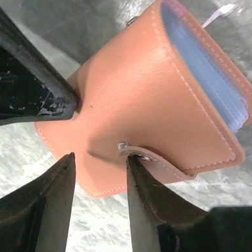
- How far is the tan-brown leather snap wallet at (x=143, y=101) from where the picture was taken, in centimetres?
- 12.5 cm
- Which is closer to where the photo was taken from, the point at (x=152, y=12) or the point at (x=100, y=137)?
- The point at (x=152, y=12)
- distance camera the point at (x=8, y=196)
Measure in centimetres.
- 8.8 cm
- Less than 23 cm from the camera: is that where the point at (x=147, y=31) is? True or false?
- True
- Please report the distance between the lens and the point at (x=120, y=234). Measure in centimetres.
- 24.2 cm
